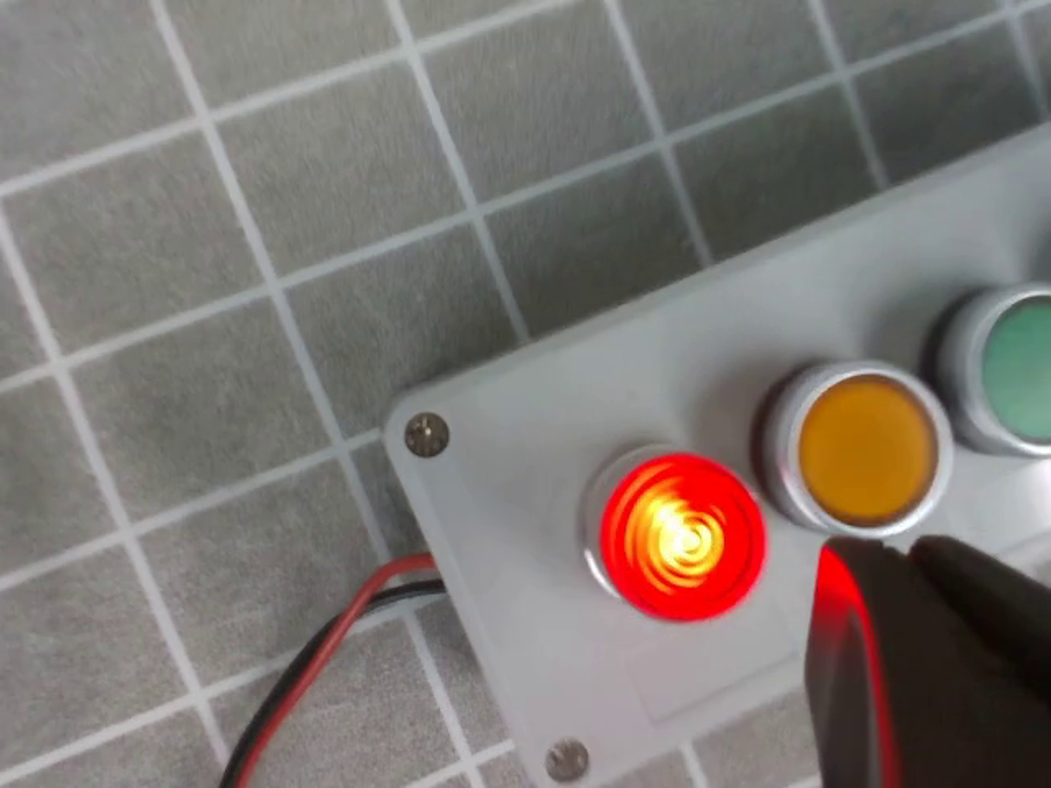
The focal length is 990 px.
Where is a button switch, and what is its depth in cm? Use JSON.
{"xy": [682, 532], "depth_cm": 14.6}
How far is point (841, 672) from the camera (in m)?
0.105
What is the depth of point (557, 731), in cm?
16.2
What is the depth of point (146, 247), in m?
0.218
